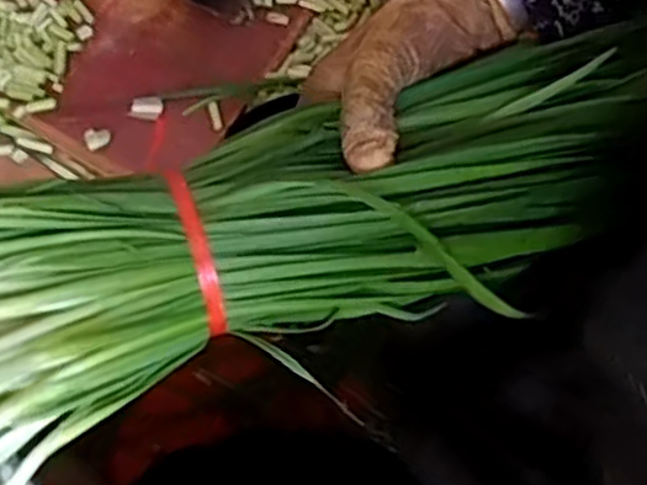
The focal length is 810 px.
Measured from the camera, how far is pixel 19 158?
691mm

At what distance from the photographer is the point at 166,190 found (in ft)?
1.139

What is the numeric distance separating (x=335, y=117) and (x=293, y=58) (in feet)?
1.081

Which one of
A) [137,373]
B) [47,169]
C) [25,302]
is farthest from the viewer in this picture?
[47,169]

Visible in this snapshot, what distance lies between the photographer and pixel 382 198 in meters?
0.347

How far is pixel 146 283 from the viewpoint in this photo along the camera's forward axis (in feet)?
1.078

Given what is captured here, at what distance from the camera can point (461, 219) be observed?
365 mm

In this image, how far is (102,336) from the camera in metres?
0.326

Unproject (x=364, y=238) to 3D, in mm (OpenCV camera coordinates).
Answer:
(18, -2, 352)

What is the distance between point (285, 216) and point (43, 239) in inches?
3.82

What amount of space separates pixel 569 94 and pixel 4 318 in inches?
10.33

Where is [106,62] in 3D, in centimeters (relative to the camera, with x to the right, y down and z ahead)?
(-18.8, -15.7, 69.2)

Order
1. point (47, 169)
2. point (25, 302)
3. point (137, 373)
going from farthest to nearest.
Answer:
point (47, 169) > point (137, 373) > point (25, 302)

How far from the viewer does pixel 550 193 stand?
1.240 feet

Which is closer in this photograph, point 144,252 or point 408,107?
point 144,252

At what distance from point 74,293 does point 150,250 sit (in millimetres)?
34

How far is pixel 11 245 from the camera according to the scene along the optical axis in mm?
321

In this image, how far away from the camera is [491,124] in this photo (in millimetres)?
375

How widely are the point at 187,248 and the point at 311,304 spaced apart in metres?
0.061

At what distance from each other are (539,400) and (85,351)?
25.1 cm

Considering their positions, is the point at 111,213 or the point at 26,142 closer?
the point at 111,213

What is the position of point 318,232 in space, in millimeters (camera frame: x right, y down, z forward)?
(-2, -5, 346)

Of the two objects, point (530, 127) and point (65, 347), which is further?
point (530, 127)
